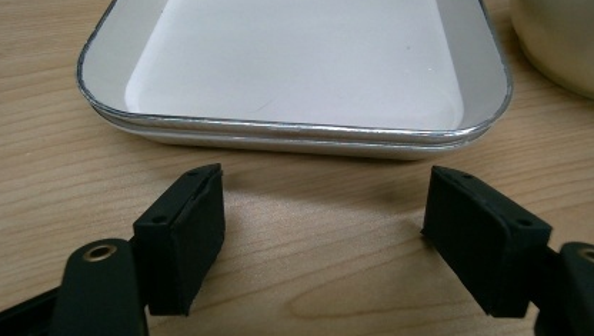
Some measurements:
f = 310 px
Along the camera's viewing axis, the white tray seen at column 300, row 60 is 137mm out.
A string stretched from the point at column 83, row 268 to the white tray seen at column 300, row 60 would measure 112mm.
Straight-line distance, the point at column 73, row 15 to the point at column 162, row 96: 86mm.
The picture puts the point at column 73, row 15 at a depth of 160mm.
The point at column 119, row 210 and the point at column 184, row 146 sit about 33mm from each other.
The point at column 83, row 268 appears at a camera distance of 57mm.
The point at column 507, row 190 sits 115mm from the camera.
